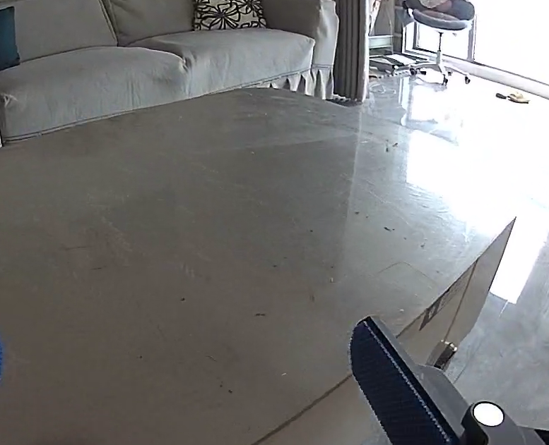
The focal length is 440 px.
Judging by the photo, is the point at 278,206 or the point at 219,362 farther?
the point at 278,206

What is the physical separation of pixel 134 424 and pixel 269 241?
246mm

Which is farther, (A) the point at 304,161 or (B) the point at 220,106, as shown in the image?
(B) the point at 220,106

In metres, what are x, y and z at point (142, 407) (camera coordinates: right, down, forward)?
(-0.087, 0.131, 0.274)

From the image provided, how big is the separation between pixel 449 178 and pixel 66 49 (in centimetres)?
172.0

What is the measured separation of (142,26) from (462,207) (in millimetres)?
1856

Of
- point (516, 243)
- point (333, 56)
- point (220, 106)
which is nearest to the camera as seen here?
point (220, 106)

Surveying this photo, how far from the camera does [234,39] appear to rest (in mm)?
1768

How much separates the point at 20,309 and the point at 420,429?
0.368 metres

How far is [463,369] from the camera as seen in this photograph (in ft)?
2.738

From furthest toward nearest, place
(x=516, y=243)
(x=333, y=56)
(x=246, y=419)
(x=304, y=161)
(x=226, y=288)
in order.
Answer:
1. (x=333, y=56)
2. (x=516, y=243)
3. (x=304, y=161)
4. (x=226, y=288)
5. (x=246, y=419)

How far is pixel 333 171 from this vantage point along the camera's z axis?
62.0 centimetres

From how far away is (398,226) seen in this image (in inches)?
19.62

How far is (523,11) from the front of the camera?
120.36 inches

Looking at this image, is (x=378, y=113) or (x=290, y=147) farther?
(x=378, y=113)

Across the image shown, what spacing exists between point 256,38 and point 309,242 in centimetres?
159.4

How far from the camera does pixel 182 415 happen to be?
27.3cm

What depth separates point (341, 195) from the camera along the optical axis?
1.824ft

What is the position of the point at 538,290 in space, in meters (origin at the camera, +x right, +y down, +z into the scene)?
(0.769, 0.193, 1.068)

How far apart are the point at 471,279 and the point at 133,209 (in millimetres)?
419

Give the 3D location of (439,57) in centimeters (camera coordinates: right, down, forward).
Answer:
(143.8, -133.0, 327.1)

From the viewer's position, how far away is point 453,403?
0.266 feet

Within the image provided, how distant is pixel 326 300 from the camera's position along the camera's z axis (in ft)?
1.257
